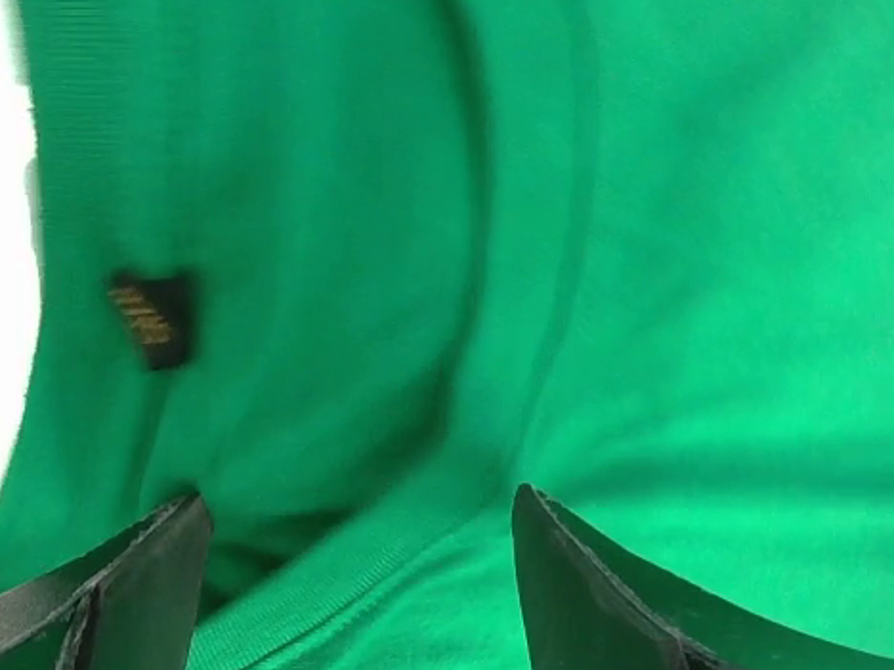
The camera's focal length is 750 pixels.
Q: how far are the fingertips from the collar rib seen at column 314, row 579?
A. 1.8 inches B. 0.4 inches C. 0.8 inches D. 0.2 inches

C. 0.8 inches

